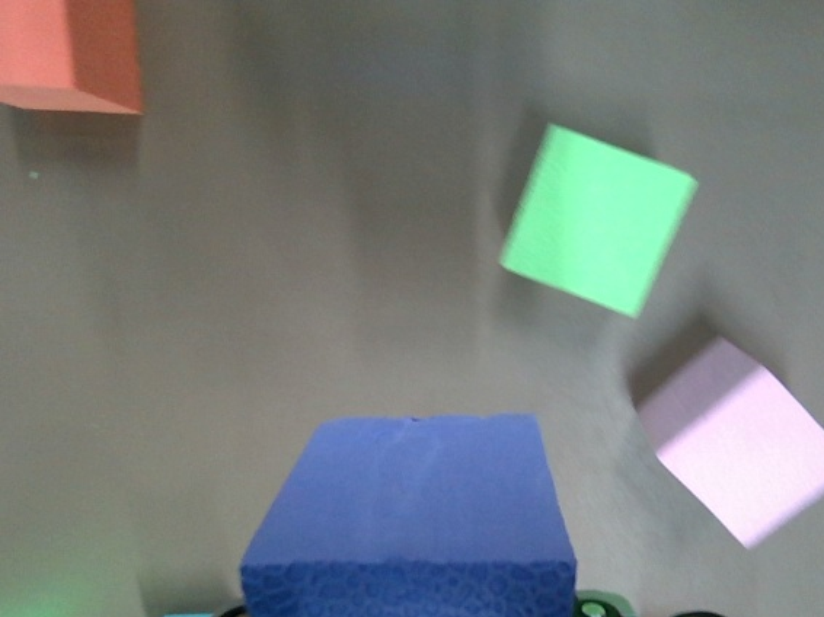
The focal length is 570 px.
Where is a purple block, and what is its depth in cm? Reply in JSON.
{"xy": [409, 568], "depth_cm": 9.7}
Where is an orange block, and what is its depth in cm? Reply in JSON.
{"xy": [69, 51], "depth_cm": 24.1}
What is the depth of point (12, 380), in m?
0.35
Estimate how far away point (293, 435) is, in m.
0.33
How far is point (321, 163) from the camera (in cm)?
29.5
